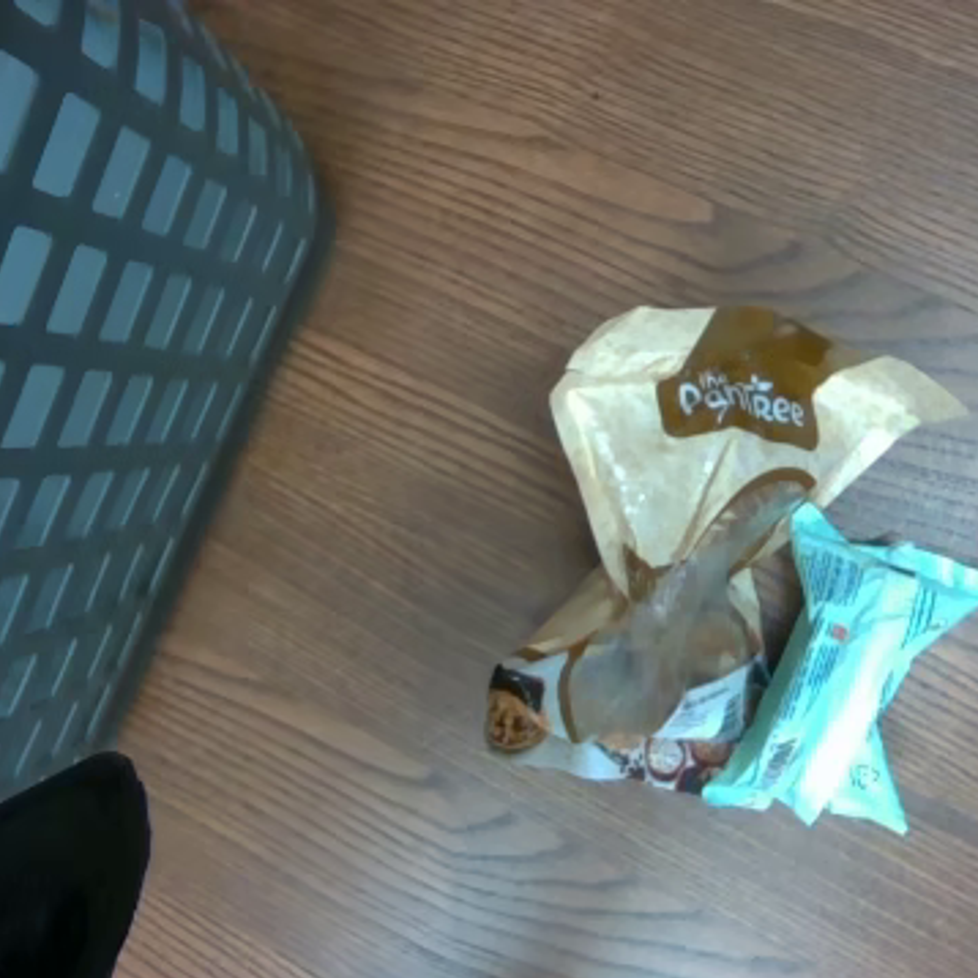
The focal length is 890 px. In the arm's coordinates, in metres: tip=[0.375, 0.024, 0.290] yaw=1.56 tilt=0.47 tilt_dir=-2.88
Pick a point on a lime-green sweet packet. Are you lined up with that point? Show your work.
Lime-green sweet packet: at (886, 591)
Where the gripper would land: (685, 583)
Gap right in the picture ~ 0.076 m
Gap up in the picture ~ -0.005 m
Picture right, in the arm's axes = (cos(yaw), sin(yaw)) = (cos(1.56), sin(1.56)) = (0.011, 1.000)
Picture up, in the arm's axes = (-sin(yaw), cos(yaw)) = (-1.000, 0.011)
Move = gap right * picture right + gap up * picture up = 0.076 * (0.011, 1.000) + (-0.005) * (-1.000, 0.011) = (0.006, 0.076) m
Target = tip + move = (0.375, 0.024) + (0.006, 0.076) = (0.381, 0.100) m
Length of the move = sqrt(0.006**2 + 0.076**2) = 0.076 m
Lined up (within 0.02 m)? 0.076 >= 0.02, so no
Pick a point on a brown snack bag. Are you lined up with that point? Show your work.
Brown snack bag: at (728, 419)
Where the gripper would land: (685, 583)
Gap right in the picture ~ 0.014 m
Gap up in the picture ~ 0.059 m
Picture right, in the arm's axes = (cos(yaw), sin(yaw)) = (cos(1.56), sin(1.56)) = (0.011, 1.000)
Picture up, in the arm's axes = (-sin(yaw), cos(yaw)) = (-1.000, 0.011)
Move = gap right * picture right + gap up * picture up = 0.014 * (0.011, 1.000) + 0.059 * (-1.000, 0.011) = (-0.059, 0.015) m
Target = tip + move = (0.375, 0.024) + (-0.059, 0.015) = (0.316, 0.039) m
Length of the move = sqrt((-0.059)**2 + 0.015**2) = 0.061 m
Lined up (within 0.02 m)? 0.061 >= 0.02, so no
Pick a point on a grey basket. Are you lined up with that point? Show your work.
Grey basket: at (31, 222)
Where the gripper would land: (685, 583)
Gap right in the picture ~ -0.171 m
Gap up in the picture ~ 0.105 m
Picture right, in the arm's axes = (cos(yaw), sin(yaw)) = (cos(1.56), sin(1.56)) = (0.011, 1.000)
Picture up, in the arm's axes = (-sin(yaw), cos(yaw)) = (-1.000, 0.011)
Move = gap right * picture right + gap up * picture up = -0.171 * (0.011, 1.000) + 0.105 * (-1.000, 0.011) = (-0.107, -0.170) m
Target = tip + move = (0.375, 0.024) + (-0.107, -0.170) = (0.268, -0.146) m
Length of the move = sqrt((-0.107)**2 + (-0.170)**2) = 0.201 m
Lined up (within 0.02 m)? 0.201 >= 0.02, so no
